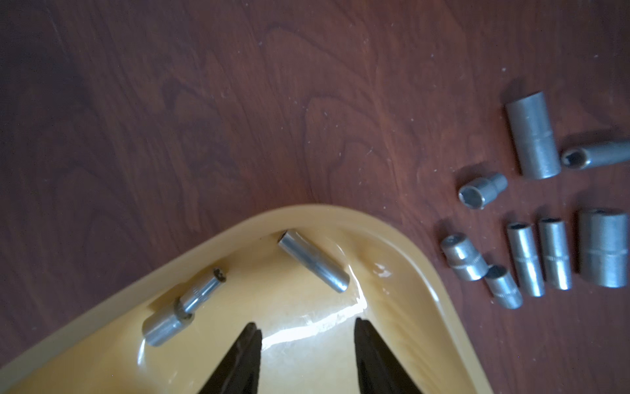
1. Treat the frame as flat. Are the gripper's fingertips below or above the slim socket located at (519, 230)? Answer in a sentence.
The gripper's fingertips appear below the slim socket located at (519, 230) in the frame.
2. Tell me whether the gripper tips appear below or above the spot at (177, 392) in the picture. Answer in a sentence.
In the picture, the gripper tips are above the spot at (177, 392).
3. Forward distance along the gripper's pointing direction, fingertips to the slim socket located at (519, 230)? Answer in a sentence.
That'd be 5.9 cm.
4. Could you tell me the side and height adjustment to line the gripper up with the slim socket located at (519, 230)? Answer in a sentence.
Correction is 13.7 cm right and 0.5 cm up.
